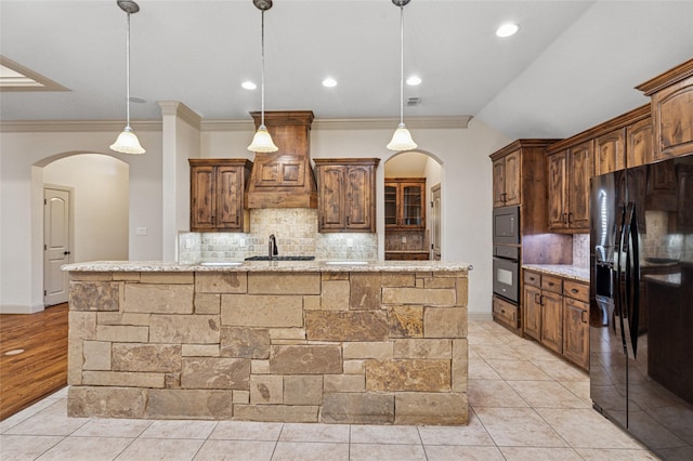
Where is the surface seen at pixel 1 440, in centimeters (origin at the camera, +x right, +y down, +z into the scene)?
(-218, 133, 215)

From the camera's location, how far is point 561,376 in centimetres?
314

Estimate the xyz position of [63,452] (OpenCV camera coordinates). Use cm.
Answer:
(-168, 132, 203)

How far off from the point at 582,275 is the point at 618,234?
119 cm

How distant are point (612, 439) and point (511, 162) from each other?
3184 mm

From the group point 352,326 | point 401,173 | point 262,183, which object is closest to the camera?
point 352,326

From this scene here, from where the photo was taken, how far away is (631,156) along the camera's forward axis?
2979 millimetres

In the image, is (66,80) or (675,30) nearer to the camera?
(675,30)

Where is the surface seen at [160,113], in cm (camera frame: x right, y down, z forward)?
(-264, -167, 484)

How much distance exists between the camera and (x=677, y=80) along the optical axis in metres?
2.13

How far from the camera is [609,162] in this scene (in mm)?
3246

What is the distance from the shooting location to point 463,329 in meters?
2.31

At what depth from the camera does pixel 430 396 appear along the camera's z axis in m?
2.30

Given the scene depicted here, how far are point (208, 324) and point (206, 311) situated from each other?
0.09 meters

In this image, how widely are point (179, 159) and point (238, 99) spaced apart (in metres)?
1.17

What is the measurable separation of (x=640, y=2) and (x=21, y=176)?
7.76 m

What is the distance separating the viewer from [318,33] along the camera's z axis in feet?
9.70

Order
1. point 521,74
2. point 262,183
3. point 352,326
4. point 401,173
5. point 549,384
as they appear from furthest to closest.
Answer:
point 401,173 → point 262,183 → point 521,74 → point 549,384 → point 352,326

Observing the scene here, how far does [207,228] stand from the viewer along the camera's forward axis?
4.85m

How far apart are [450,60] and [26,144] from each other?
250 inches

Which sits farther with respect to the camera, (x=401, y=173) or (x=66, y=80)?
(x=401, y=173)

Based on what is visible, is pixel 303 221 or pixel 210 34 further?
pixel 303 221

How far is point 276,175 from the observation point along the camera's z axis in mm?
4773
